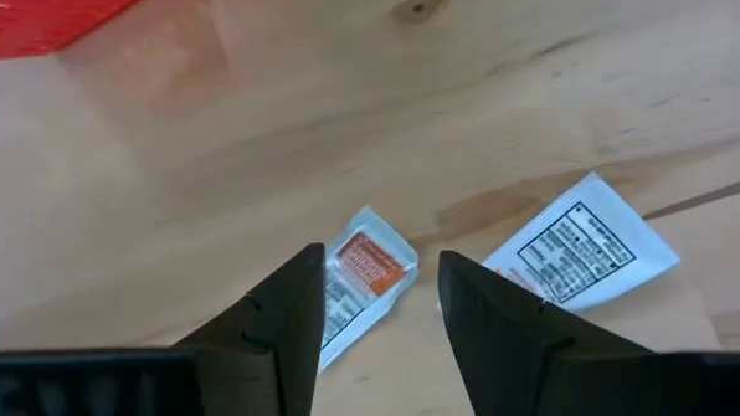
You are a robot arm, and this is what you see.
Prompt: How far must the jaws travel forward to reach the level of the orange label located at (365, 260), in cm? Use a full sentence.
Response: The fingertips would draw level with the orange label located at (365, 260) after a forward move of 2.8 centimetres.

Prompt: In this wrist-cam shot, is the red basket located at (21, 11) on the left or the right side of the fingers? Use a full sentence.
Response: Measured against the claw, the red basket located at (21, 11) lies left.

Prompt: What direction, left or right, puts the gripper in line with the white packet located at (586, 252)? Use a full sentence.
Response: Relative to the end effector, the white packet located at (586, 252) falls on the right.

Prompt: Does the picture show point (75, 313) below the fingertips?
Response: Yes.

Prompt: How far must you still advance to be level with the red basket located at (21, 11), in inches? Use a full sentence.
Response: To be level with the red basket located at (21, 11), the gripper must still advance 1.4 inches.

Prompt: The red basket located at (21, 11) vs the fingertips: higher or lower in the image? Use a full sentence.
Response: The red basket located at (21, 11) is higher in the image.

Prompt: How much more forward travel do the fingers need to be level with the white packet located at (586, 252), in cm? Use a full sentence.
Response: Counting only the direction the gripper points, the white packet located at (586, 252) is ahead of the jaw tips by 1.1 centimetres.

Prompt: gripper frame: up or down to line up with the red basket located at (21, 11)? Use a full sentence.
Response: For pointing at the red basket located at (21, 11), the required vertical shift in the end effector's frame is up.

